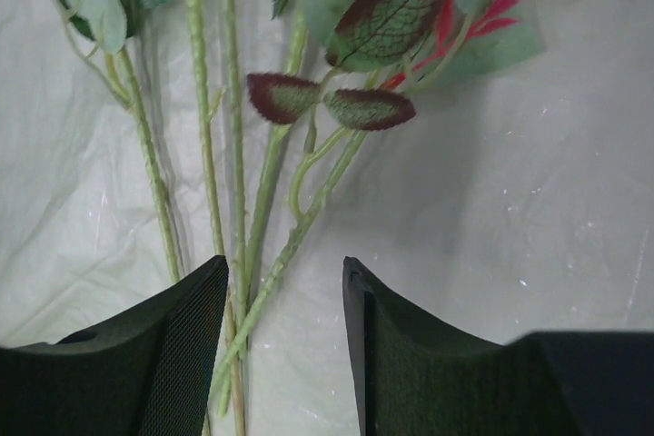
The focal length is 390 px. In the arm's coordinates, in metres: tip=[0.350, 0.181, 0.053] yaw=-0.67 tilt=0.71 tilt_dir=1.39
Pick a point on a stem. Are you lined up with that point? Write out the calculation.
Stem: pixel (139, 113)
Where the gripper would land, going straight down: (316, 240)
Offset right in the image ~ -0.089 m
Offset up in the image ~ 0.057 m
Image right, in the arm's axes = (cos(yaw), sin(yaw)) = (cos(-0.67), sin(-0.67)) = (0.784, -0.621)
Image up, in the arm's axes = (-sin(yaw), cos(yaw)) = (0.621, 0.784)
Move = offset right * image right + offset up * image up = -0.089 * (0.784, -0.621) + 0.057 * (0.621, 0.784) = (-0.034, 0.100) m
Goal = tip + move = (0.350, 0.181) + (-0.034, 0.100) = (0.316, 0.281) m
Distance to move = sqrt((-0.034)**2 + 0.100**2) = 0.106 m
Lined up (within 0.02 m)? 0.106 >= 0.02, so no
